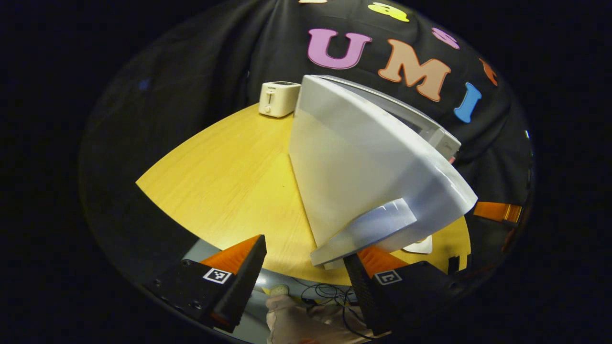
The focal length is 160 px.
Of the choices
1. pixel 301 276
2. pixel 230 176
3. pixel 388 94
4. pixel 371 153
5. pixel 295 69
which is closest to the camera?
pixel 371 153

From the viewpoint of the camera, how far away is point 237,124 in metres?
0.503

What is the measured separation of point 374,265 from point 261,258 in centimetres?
9.8

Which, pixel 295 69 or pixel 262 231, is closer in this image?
pixel 262 231

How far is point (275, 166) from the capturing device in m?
0.379

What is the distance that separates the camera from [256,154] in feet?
1.309

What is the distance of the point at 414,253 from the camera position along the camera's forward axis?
0.240m

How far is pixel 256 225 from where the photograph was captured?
0.250 metres

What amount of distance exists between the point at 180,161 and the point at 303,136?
0.322 metres

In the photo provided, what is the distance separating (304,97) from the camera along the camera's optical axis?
25.2cm

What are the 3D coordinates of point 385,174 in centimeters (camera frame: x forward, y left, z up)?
(9.5, -5.5, 0.1)

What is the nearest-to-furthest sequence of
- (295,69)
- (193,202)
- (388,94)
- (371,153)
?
1. (371,153)
2. (193,202)
3. (388,94)
4. (295,69)

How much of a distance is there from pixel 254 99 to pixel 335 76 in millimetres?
500

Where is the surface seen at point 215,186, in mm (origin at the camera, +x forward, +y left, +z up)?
(284, 192, -26)

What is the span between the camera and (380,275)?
6.5cm

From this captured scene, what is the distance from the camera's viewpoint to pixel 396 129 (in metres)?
0.084

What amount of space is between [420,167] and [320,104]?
0.558 ft

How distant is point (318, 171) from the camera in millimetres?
215

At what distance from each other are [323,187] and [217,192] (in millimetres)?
220

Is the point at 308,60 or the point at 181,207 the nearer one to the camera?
the point at 181,207

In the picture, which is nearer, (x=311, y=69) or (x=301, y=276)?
(x=301, y=276)

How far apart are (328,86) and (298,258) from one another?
29.7 centimetres

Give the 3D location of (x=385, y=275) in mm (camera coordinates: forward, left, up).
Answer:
(63, -47, -68)
